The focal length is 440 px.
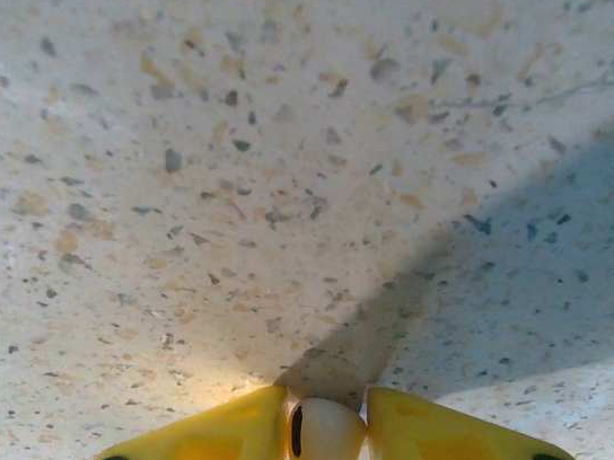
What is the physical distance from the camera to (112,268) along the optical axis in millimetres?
66

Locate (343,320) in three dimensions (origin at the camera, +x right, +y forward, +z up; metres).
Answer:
(0.006, 0.075, -0.016)

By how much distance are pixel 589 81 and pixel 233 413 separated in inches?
2.82

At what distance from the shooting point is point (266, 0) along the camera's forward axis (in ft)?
0.14

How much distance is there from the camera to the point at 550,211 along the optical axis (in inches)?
2.37

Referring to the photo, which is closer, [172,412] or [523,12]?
[523,12]

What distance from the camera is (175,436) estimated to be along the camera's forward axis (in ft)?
0.23

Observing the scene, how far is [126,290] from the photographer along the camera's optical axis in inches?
2.73

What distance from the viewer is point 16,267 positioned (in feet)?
0.21

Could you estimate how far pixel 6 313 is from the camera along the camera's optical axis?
0.238ft

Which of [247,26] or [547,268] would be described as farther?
[547,268]

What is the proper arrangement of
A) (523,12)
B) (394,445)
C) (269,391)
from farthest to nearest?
(269,391) → (394,445) → (523,12)

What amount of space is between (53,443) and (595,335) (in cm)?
12.0

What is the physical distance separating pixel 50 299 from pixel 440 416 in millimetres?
67

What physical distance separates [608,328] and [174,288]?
7.7 centimetres

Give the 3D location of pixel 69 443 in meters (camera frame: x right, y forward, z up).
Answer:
(-0.056, 0.103, -0.050)

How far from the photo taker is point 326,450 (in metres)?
0.09

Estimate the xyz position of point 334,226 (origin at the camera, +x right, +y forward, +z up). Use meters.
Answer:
(0.004, 0.061, 0.000)

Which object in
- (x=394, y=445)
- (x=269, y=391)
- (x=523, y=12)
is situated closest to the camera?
(x=523, y=12)

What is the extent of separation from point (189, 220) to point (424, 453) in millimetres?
51

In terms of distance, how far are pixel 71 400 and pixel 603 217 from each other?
0.10m

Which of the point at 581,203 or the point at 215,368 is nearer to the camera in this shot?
the point at 581,203

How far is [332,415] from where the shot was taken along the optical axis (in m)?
0.09
